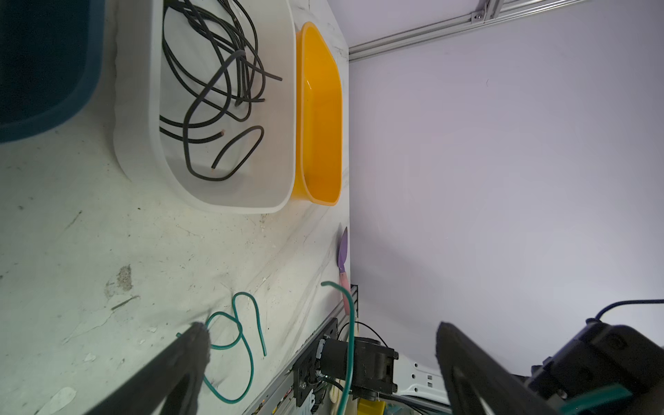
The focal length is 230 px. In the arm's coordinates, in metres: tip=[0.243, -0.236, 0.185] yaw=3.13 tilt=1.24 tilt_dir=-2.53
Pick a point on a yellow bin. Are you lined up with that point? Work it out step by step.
Yellow bin: at (319, 136)
Where the gripper would land if it went straight down: (92, 298)
Offset right in the image ≈ 0.312 m
Offset up in the image ≈ 0.218 m
Image right, in the arm's axes = (cos(yaw), sin(yaw)) = (cos(3.13), sin(3.13)) = (-1.000, 0.012)
Image up, in the arm's axes = (-sin(yaw), cos(yaw)) = (-0.012, -1.000)
Move = offset right * image right + offset up * image up = 0.312 * (-1.000, 0.012) + 0.218 * (-0.012, -1.000) = (-0.315, -0.214) m
New position = tip + move = (0.243, -0.236) + (-0.315, -0.214) = (-0.072, -0.450) m
Distance to move = sqrt((-0.315)^2 + (-0.214)^2) = 0.381 m
Lined up (within 0.02 m)? 0.381 >= 0.02, so no
